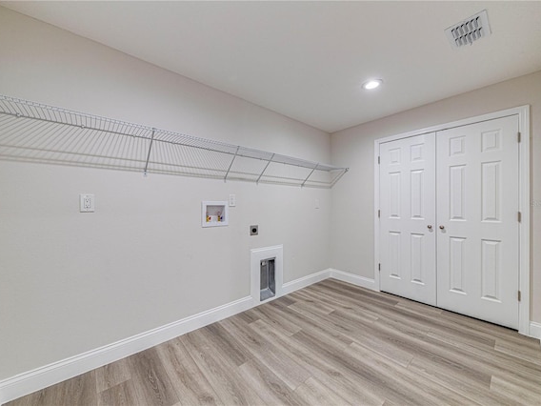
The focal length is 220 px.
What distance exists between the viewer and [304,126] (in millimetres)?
3320

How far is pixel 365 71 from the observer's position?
2.06m

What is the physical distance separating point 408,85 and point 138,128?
257 centimetres

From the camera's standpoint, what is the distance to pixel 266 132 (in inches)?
109

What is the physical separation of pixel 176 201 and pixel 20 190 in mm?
983

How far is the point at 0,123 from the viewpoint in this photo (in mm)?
1282

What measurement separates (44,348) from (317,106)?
10.7ft

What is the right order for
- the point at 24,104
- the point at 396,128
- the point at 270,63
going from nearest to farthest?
1. the point at 24,104
2. the point at 270,63
3. the point at 396,128

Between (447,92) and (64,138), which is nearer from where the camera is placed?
(64,138)

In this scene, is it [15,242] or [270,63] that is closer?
[15,242]

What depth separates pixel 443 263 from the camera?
264 cm

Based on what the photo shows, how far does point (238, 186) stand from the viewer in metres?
2.49

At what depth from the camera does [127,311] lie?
5.61 ft

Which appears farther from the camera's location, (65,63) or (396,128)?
(396,128)

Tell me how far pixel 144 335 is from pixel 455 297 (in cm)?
316

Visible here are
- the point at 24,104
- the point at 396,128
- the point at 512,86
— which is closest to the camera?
the point at 24,104

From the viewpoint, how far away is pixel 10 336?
1.28 metres

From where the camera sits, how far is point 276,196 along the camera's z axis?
2.93 m

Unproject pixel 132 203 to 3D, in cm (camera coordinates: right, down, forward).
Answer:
(-112, 0, 175)

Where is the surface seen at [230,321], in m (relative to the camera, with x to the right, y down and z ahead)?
(-0.43, 1.22, 2.27)

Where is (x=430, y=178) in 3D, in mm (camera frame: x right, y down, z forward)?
(1868, -287, 2735)

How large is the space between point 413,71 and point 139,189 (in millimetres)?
2606

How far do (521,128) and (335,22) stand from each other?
6.78ft
